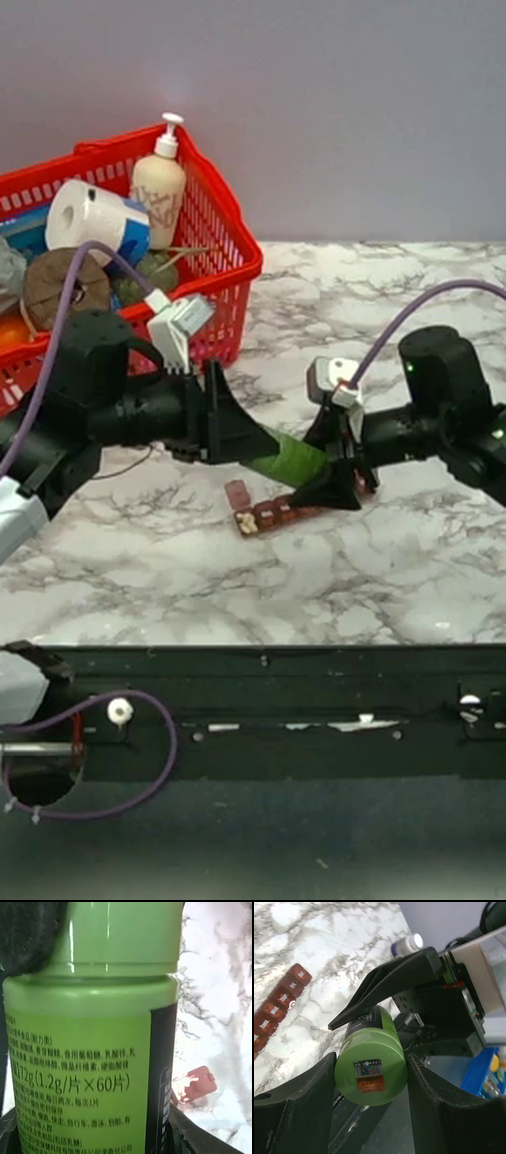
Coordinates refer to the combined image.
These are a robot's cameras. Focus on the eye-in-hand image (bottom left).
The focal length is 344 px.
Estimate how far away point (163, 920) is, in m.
0.080
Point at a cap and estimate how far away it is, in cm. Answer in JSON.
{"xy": [122, 929], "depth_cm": 7.4}
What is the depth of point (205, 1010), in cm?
39.6
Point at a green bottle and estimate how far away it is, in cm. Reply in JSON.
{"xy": [84, 1069], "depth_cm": 8.3}
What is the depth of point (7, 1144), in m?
0.100
